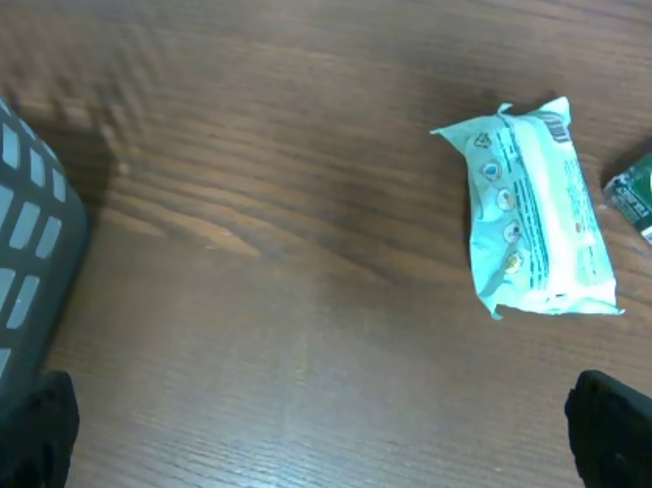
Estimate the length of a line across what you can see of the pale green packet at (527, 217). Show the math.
Real size ≈ 11.0 cm
Edge pixels: (499, 111), (553, 314)
Size in pixels = √((553 - 499)² + (314 - 111)²) = 210 px
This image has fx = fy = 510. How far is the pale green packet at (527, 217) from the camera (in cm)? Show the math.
Distance from the camera = focal length × real size / size in pixels = 510 × 11.0 / 210 = 26.7 cm
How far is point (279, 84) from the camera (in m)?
0.33
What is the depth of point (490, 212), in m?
0.27
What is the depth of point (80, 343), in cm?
29.5
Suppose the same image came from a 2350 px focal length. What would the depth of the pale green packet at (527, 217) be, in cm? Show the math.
Distance from the camera = focal length × real size / size in pixels = 2350 × 11.0 / 210 = 123.1 cm
